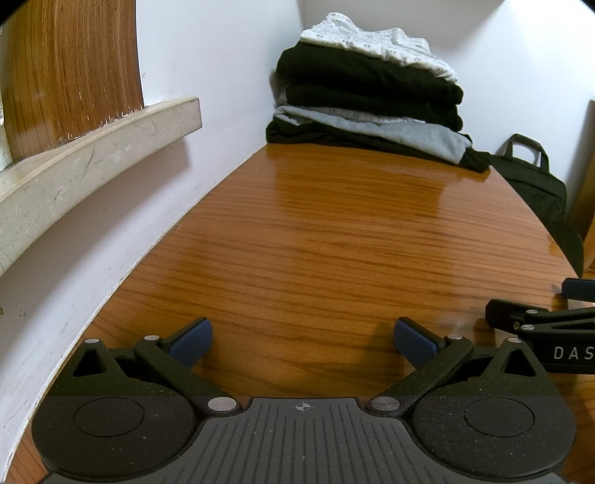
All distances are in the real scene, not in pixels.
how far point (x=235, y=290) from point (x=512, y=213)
Straight line: 34.6 centimeters.

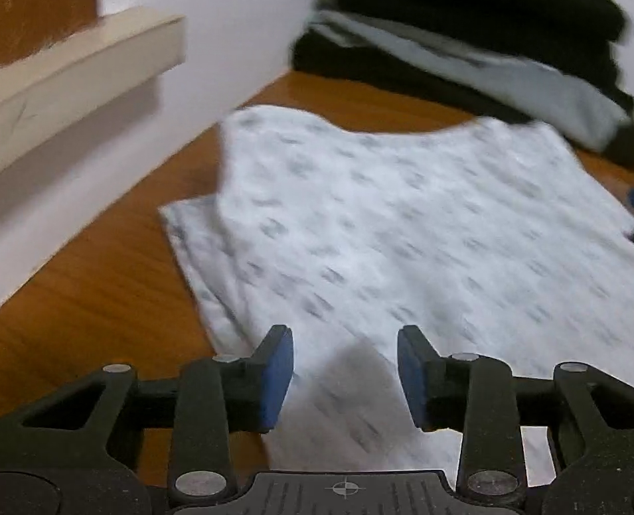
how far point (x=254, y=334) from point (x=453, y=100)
Straight line: 34.6 centimeters.

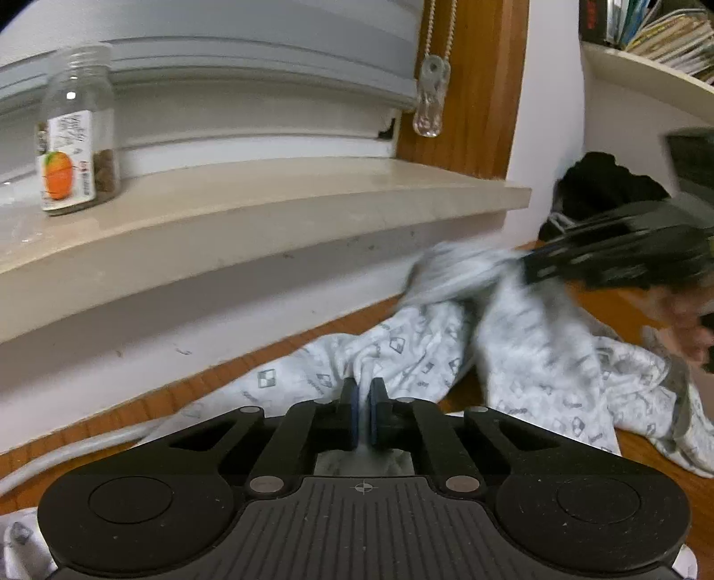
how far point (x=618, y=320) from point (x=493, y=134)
Straight line: 27.9 centimeters.

